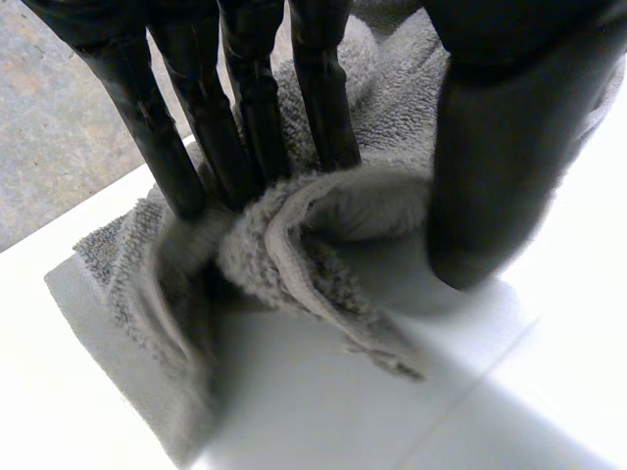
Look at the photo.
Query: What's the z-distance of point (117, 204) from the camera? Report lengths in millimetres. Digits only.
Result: 461
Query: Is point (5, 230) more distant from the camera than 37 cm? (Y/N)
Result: Y
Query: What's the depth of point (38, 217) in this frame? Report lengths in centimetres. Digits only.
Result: 49.4
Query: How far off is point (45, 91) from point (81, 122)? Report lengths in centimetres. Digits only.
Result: 4.9
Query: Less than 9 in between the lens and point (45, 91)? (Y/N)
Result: N
